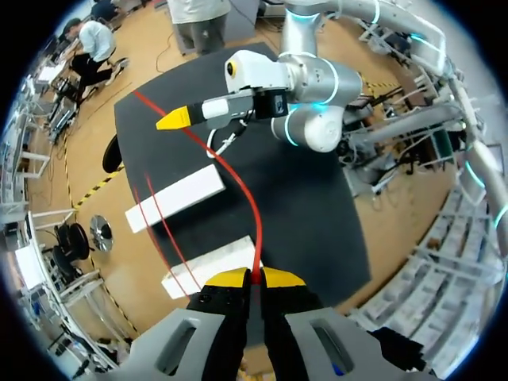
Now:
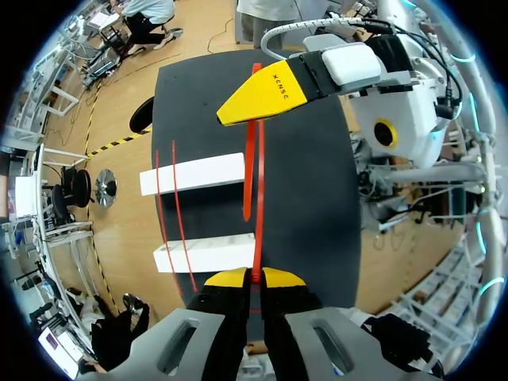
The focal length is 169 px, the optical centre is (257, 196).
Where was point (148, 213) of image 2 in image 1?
[146, 245]
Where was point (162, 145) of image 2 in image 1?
[137, 180]
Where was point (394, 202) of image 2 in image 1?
[380, 162]
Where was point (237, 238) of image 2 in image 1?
[235, 245]
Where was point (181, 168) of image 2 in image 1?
[161, 196]
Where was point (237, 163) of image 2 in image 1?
[212, 174]
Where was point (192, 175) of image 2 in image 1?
[173, 199]
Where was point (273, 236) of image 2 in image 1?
[269, 232]
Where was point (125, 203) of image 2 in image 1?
[124, 242]
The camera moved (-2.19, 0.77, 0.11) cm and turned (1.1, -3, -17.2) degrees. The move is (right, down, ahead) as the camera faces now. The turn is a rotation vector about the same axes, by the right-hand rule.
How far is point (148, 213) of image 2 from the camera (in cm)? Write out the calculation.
Match in image 1: (146, 245)
Lens distortion: too large to triangulate
Depth ≈ 120.0 cm
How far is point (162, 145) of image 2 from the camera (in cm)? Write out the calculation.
Match in image 1: (137, 180)
Lens distortion: too large to triangulate
Depth ≈ 46.7 cm
